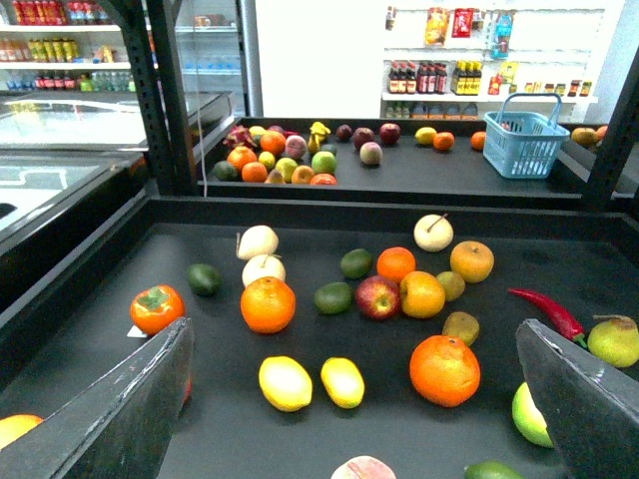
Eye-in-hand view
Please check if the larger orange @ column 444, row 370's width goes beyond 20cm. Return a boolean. False
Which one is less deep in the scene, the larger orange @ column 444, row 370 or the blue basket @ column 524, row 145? The larger orange is nearer.
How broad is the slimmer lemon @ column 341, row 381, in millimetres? My estimate is 58mm.
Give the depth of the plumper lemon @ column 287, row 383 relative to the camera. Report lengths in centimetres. Around 56.5cm.
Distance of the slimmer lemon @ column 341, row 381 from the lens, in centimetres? 57.8cm or so.
